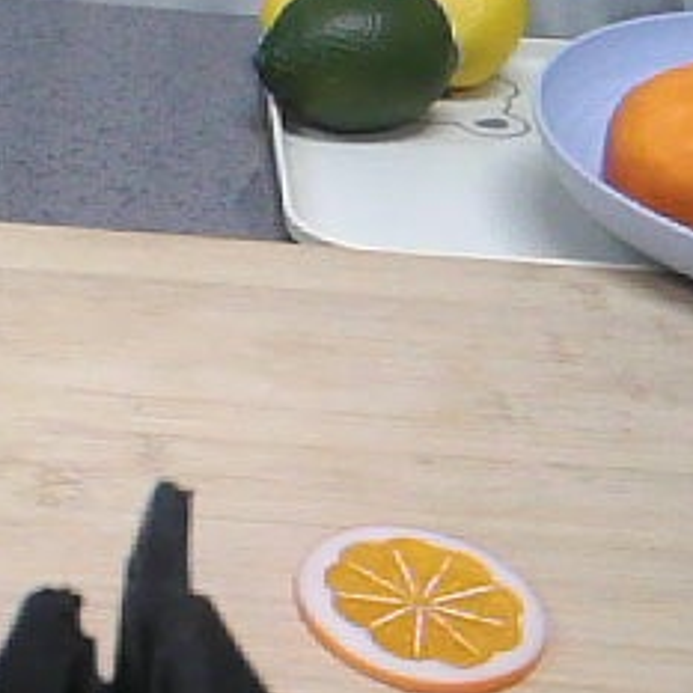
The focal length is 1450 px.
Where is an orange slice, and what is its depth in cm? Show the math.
Position in the image: (411, 608)
Opposite edges: (298, 570), (541, 651)
Span in the image = √((541 - 298)² + (651 - 570)²) = 256 px
True span ≈ 5.8 cm
Distance from the camera = focal length × true span / span in the image = 1450 × 5.8 / 256 = 32.9 cm
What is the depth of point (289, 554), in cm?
36.3
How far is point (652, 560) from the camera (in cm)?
37.2
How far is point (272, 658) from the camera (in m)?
0.329
